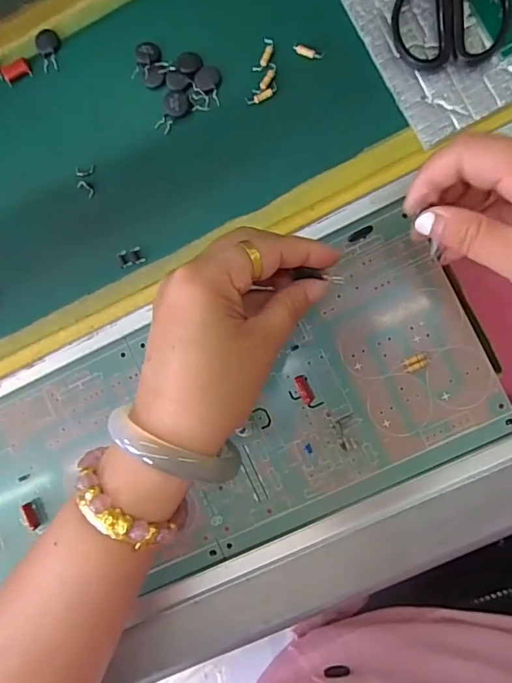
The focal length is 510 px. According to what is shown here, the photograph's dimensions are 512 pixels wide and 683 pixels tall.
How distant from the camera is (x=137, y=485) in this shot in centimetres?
21.0

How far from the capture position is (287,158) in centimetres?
29.6

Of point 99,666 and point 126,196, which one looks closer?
point 99,666

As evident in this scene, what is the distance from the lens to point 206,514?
0.306 metres

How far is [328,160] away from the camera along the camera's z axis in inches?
11.58

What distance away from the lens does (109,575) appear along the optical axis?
0.224 meters

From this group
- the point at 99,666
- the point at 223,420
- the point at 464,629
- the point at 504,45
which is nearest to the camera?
the point at 223,420

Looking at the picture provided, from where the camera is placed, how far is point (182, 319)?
0.214m

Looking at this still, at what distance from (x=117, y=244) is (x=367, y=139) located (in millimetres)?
158

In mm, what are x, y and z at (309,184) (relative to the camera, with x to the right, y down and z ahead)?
(30, -90, 289)

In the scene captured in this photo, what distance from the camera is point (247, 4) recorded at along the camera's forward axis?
299 mm

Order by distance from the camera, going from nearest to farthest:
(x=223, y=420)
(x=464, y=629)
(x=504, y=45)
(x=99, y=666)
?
(x=223, y=420) < (x=99, y=666) < (x=504, y=45) < (x=464, y=629)

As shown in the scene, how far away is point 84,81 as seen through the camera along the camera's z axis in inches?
12.30

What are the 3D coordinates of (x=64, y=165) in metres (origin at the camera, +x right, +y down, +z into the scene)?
(-0.117, -0.107, 0.309)

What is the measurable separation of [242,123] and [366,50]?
0.262 feet

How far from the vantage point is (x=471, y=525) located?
276mm

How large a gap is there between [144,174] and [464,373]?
0.721 ft

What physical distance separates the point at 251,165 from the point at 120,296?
109mm

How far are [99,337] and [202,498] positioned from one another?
0.116 meters

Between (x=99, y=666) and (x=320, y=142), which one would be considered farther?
(x=320, y=142)

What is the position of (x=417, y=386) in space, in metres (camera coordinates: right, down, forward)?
(0.094, 0.026, 0.293)

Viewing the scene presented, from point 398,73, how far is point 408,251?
97 mm

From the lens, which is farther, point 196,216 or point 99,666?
point 196,216
